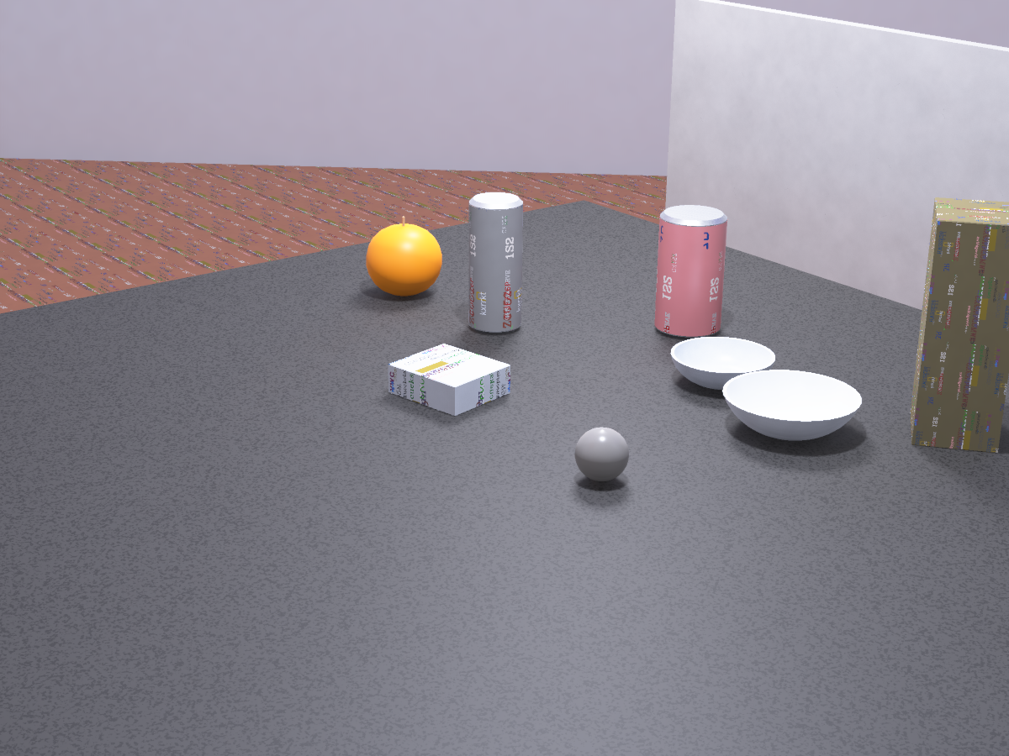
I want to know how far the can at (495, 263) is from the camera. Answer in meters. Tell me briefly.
About 1.52 metres.
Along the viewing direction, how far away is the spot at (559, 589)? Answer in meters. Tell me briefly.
Depth: 1.07 metres.
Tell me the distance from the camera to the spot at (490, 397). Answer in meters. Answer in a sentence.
That's 1.39 metres.
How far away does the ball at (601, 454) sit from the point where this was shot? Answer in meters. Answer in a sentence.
It's roughly 1.21 metres from the lens.
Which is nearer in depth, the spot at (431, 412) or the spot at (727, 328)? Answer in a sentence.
The spot at (431, 412) sits closer.
